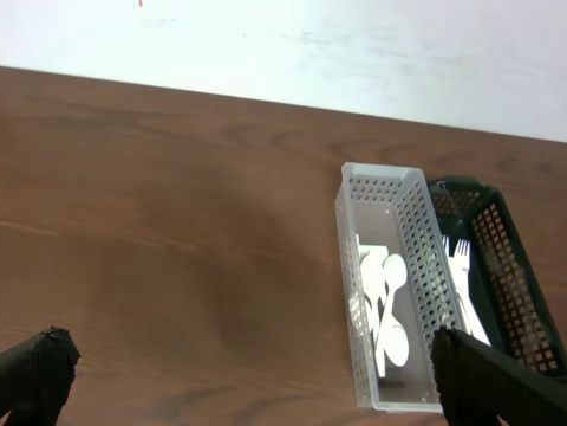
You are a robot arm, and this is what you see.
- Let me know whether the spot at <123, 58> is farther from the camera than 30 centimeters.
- Yes.
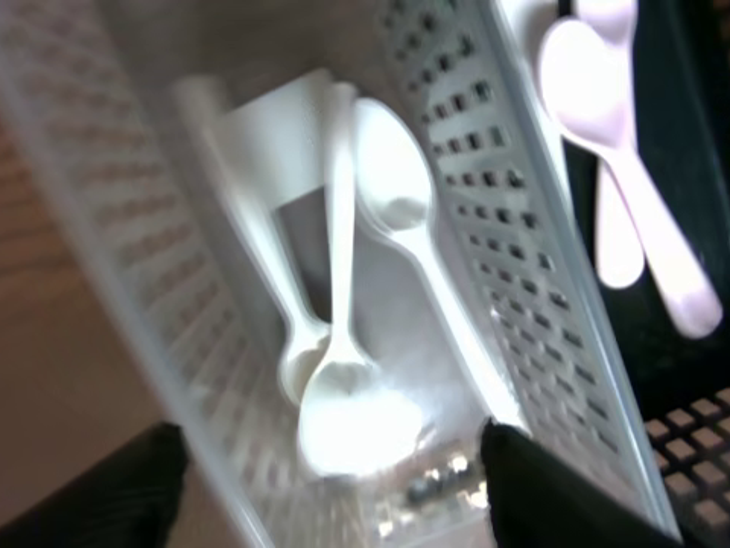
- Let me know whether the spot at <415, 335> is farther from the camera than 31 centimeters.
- No.
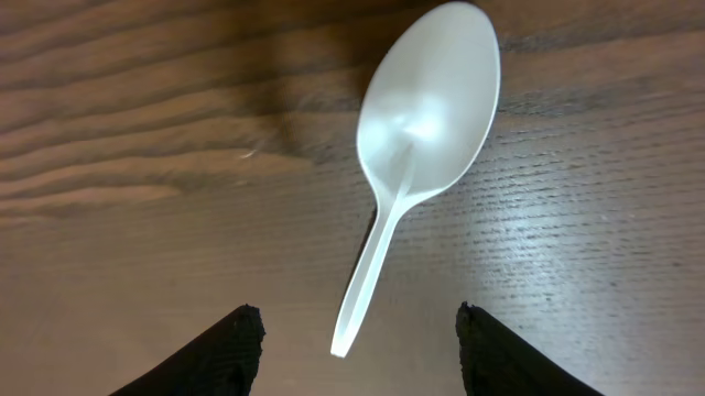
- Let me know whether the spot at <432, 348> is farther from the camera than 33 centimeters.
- No.
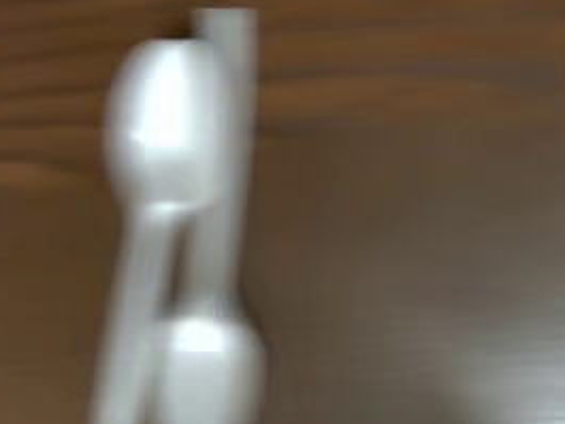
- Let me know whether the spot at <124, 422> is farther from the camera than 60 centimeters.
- No.
